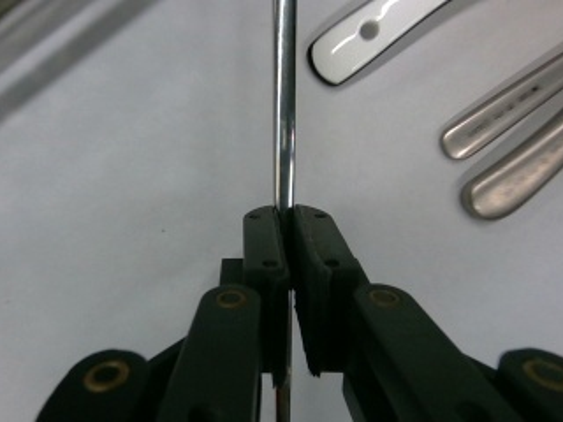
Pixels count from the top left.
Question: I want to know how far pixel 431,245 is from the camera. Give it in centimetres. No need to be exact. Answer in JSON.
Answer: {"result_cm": 14}

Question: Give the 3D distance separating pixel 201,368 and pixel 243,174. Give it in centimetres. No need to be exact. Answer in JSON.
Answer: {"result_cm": 9}

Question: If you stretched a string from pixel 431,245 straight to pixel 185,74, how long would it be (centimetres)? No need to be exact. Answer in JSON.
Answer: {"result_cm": 10}

